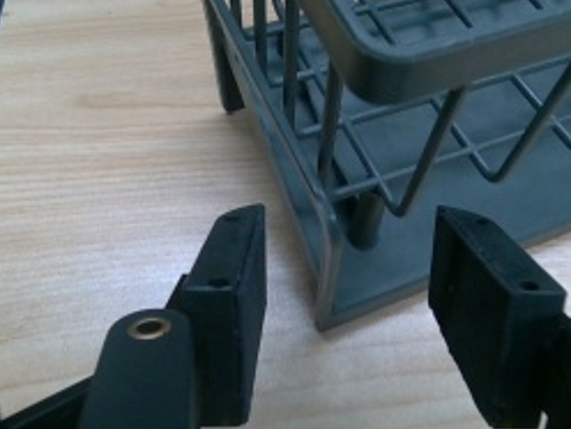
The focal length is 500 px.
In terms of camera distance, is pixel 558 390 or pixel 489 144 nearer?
pixel 558 390

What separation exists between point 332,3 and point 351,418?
112 mm

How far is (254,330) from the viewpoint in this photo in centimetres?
8.5

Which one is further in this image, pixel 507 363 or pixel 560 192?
pixel 560 192

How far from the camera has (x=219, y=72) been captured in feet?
0.581

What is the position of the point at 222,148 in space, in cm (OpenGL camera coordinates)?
(-2.3, 2.4, -18.2)

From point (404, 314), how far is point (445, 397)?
0.087 feet

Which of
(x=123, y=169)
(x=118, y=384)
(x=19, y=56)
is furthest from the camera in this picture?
(x=19, y=56)

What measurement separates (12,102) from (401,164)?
146 millimetres

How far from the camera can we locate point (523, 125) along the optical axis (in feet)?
0.568

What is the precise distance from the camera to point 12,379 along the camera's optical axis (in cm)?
14.1

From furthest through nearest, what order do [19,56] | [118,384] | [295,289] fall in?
[19,56], [295,289], [118,384]

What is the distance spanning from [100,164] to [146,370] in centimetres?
13.1

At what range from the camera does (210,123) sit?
0.188 metres

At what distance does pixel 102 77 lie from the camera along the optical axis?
0.198 meters

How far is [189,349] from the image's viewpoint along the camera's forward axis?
0.214 ft

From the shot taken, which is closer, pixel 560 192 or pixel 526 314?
pixel 526 314

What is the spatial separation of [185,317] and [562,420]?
55 mm

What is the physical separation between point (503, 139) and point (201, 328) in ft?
0.419

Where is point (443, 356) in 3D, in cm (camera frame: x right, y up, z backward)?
(4.7, -4.2, -14.7)

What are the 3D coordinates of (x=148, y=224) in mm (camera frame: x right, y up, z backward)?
(-45, -3, -166)

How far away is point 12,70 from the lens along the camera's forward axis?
19.9 centimetres

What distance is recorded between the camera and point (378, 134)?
168mm
